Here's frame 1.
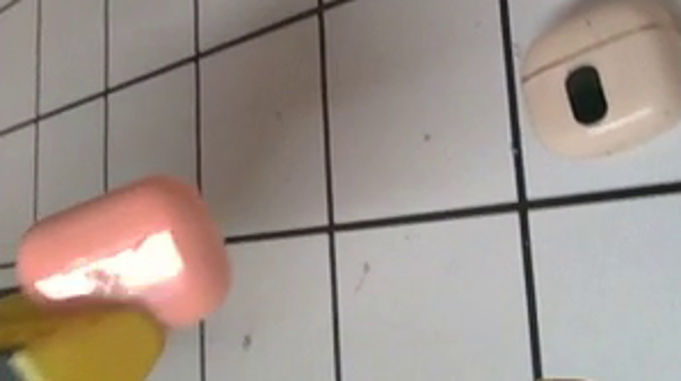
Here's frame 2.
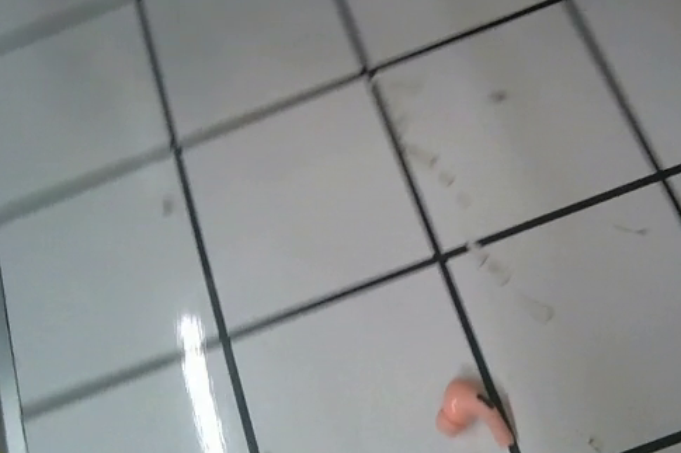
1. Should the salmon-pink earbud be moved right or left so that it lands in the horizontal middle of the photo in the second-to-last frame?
Right.
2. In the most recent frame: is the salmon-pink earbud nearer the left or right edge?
Right.
